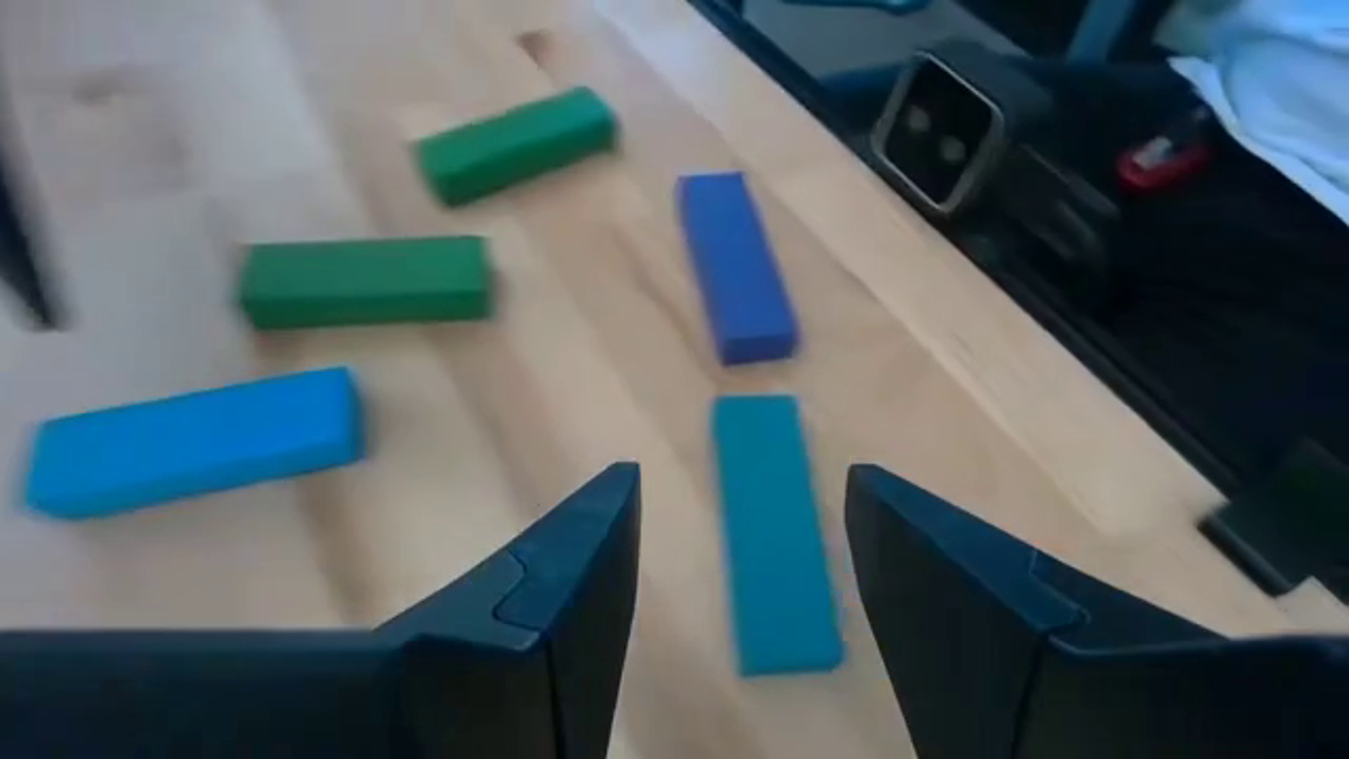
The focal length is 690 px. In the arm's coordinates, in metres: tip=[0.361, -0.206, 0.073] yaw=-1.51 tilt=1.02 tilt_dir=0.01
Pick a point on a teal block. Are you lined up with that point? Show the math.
Teal block: at (770, 526)
Going straight down, the gripper lands at: (697, 652)
Error right in the image ≈ 0.018 m
Error up in the image ≈ 0.027 m
Image right, in the arm's axes = (cos(yaw), sin(yaw)) = (cos(-1.51), sin(-1.51)) = (0.061, -0.998)
Image up, in the arm's axes = (-sin(yaw), cos(yaw)) = (0.998, 0.061)
Move = error right * image right + error up * image up = 0.018 * (0.061, -0.998) + 0.027 * (0.998, 0.061) = (0.028, -0.016) m
Goal = tip + move = (0.361, -0.206) + (0.028, -0.016) = (0.389, -0.222) m
Distance to move = sqrt(0.028^2 + (-0.016)^2) = 0.032 m
Lined up (within 0.02 m)? 0.032 >= 0.02, so no
